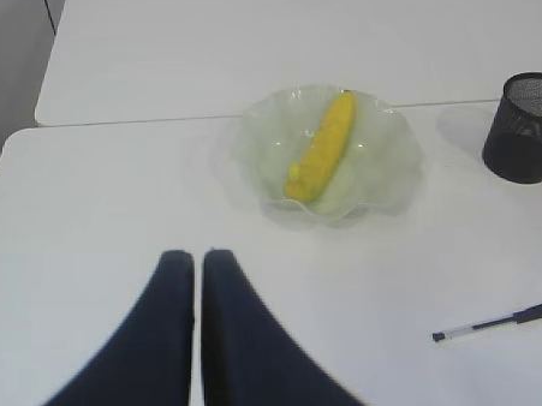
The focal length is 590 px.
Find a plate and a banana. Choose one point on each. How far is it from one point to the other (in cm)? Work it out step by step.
Plate: at (389, 157), depth ≈ 72.1 cm
Banana: at (323, 144), depth ≈ 70.5 cm
Gap in the image plane ≈ 8.5 cm
Depth gap = 72.1 - 70.5 = 1.6 cm
Distance = √(gap in the image plane² + depth gap²) = √(8.5² + 1.6²) = 8.6 cm
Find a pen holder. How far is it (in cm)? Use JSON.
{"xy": [526, 127], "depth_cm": 64.8}
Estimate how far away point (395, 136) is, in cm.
72.3
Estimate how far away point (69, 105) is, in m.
0.867
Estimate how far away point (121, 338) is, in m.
0.085
